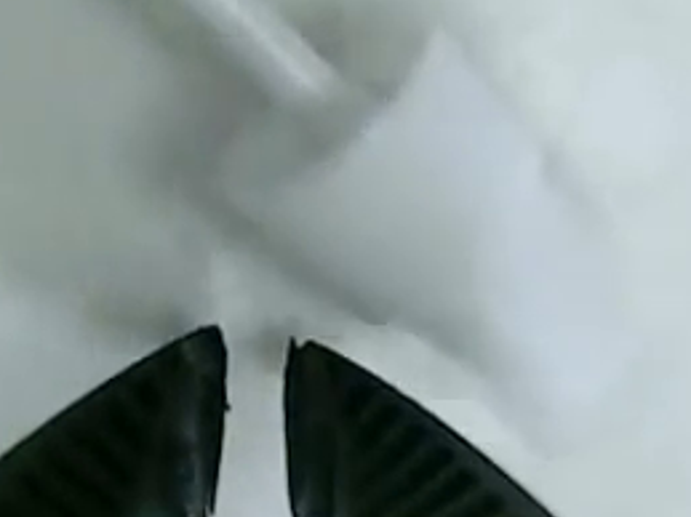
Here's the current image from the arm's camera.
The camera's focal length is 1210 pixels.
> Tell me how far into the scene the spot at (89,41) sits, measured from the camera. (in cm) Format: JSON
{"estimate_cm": 11.5}
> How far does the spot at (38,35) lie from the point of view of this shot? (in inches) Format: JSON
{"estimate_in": 4.5}
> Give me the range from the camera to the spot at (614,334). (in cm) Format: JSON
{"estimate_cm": 13.4}
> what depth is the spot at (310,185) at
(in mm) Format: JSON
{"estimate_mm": 122}
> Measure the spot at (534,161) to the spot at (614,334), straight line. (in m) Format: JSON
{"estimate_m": 0.023}
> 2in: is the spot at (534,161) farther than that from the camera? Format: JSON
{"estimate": true}
